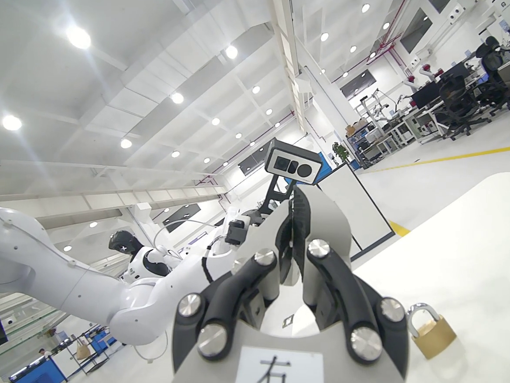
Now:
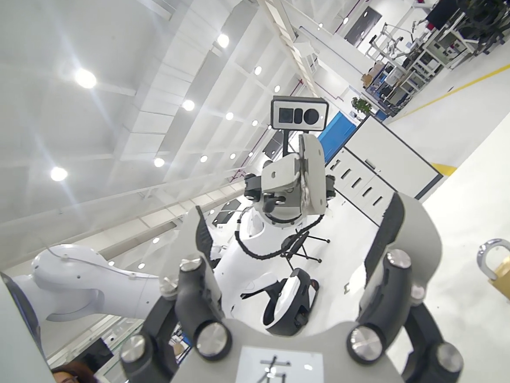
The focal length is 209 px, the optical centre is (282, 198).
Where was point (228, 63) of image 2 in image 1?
[229, 73]
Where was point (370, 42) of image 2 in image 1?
[360, 100]
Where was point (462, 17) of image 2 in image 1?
[441, 104]
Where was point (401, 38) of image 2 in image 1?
[387, 105]
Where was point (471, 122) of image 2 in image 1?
[426, 193]
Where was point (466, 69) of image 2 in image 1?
[433, 147]
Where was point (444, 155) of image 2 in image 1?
[400, 216]
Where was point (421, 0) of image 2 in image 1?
[411, 79]
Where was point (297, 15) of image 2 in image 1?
[305, 55]
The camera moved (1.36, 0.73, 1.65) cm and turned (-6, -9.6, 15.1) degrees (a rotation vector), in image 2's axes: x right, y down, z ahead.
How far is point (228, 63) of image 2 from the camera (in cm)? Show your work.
Same point in image 1: (229, 73)
Lens distortion: small
Without the rotation = (229, 73) rotated by (6, 9.6, -15.1) degrees = (228, 62)
Parallax in y = 62 - 63 = -1 px, too small to triangulate
Depth by eye ≈ 375.8 cm
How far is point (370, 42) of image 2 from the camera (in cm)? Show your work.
Same point in image 1: (360, 100)
Lens distortion: small
Without the rotation = (360, 100) rotated by (6, 9.6, -15.1) degrees = (373, 39)
Parallax in x = 373 - 370 = 3 px, too small to triangulate
Depth by eye ≈ 533.6 cm
